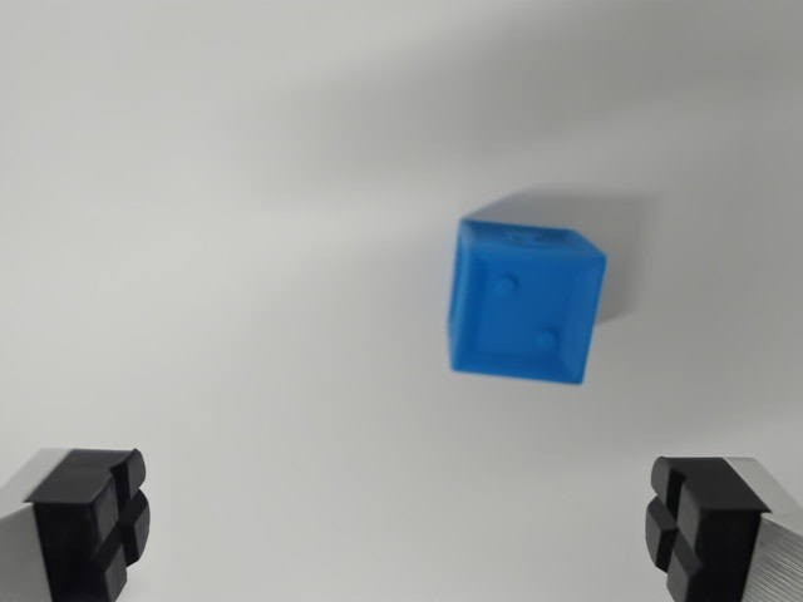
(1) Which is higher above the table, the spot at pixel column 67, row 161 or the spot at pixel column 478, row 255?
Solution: The spot at pixel column 478, row 255.
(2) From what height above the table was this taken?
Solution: 30.0 cm.
